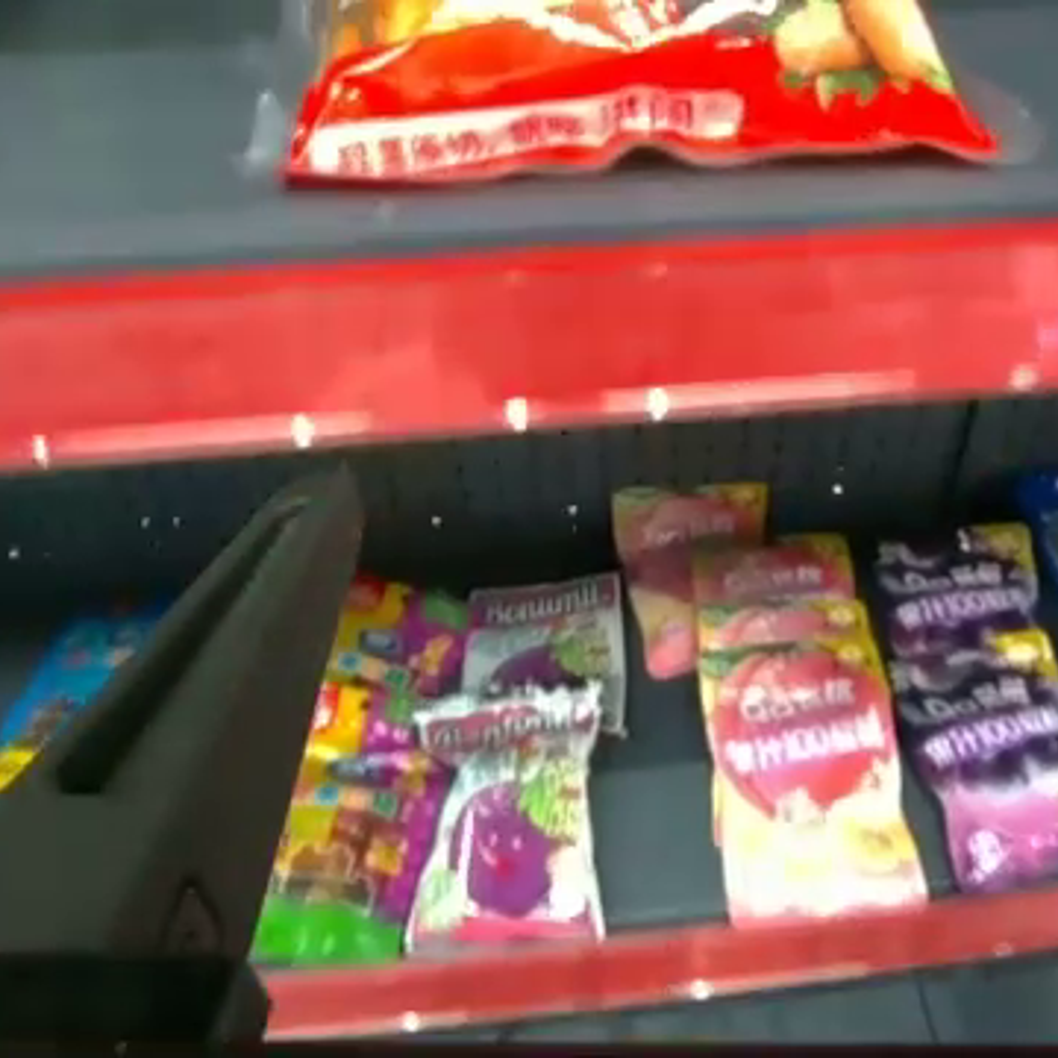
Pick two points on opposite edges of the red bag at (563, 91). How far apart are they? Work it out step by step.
True size: about 15.5 cm
Endpoints: (310, 91), (953, 91)
Apparent size = 953 - 310 = 643 px
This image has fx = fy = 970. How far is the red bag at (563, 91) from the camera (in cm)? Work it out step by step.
Distance = focal length * true size / apparent size = 970 * 15.5 / 643 = 23.4 cm
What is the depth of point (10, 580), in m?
0.648
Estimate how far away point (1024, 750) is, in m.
0.567
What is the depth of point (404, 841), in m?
0.538
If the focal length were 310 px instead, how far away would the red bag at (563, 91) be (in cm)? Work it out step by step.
Distance = focal length * true size / apparent size = 310 * 15.5 / 643 = 7.5 cm
